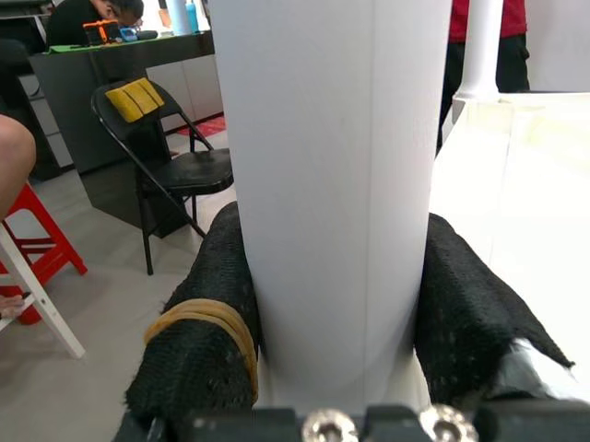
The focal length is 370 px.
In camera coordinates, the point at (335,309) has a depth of 6.3 cm.
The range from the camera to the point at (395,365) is 7.4 cm.
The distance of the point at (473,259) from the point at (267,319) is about 3.9 cm.
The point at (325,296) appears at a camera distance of 6.2 cm.
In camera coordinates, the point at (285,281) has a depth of 6.3 cm.
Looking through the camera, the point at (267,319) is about 7.0 cm away.
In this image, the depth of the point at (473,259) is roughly 6.7 cm.
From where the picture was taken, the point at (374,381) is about 7.3 cm away.
